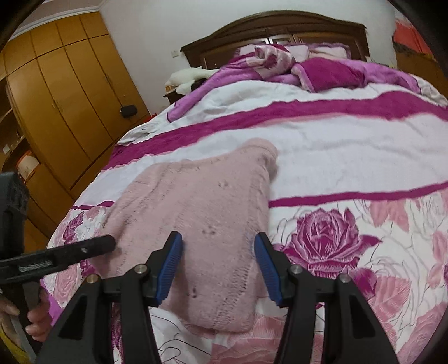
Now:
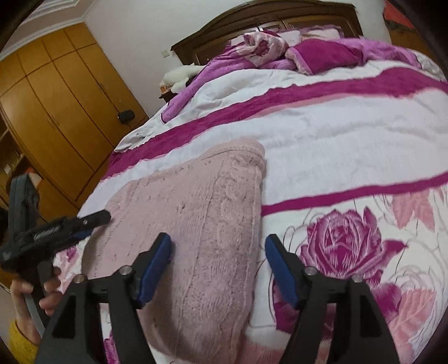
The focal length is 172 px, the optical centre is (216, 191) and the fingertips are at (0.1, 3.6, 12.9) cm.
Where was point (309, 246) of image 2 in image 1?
[298, 235]
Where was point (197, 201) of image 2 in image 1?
[207, 198]
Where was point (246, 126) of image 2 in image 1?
[250, 134]
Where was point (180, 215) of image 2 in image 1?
[191, 210]
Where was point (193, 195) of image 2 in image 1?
[202, 193]
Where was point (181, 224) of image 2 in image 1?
[192, 218]
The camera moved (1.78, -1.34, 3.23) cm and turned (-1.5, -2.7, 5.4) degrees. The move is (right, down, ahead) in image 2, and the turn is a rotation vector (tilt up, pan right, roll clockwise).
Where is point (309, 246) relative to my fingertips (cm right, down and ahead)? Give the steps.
In image 1: (298, 235)
Lens distortion: too large to triangulate
Estimated depth ≈ 12.0 cm
Right of the camera ≈ 7.6 cm
Down from the camera ≈ 4.5 cm
From the fingertips = (right, down, depth) − fingertips = (7.6, 4.5, 12.0) − (0.1, 3.6, 12.9) = (7.5, 0.9, -0.9) cm
Would closing now pinch that exact spot? no
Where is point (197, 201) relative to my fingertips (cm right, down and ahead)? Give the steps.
In image 1: (207, 198)
Lens distortion: small
Without the rotation = (207, 198) rotated by (1.5, 2.7, -5.4) degrees = (216, 194)
Shift in x = 216 − 197 = 19 px
Pixels from centre = 216 − 216 = 0 px
Depth = (focal length × move right − pixels from centre × move ahead) / shift = (172 × 1.78 − 0 × 3.23) / 19 = (306.16 − 0) / 19 = 306.16 / 19 = 16.1 cm
Right of the camera = (x − centre x) × depth / focal length = (197 − 216) × 16.1 / 172 = -1.8 cm
Down from the camera = (y − centre y) × depth / focal length = (201 − 191) × 16.1 / 172 = 0.9 cm
From the fingertips = (right, down, depth) − fingertips = (-1.8, 0.9, 16.1) − (0.1, 3.6, 12.9) = (-1.9, -2.7, 3.2) cm
Would closing now pinch that exact spot? no
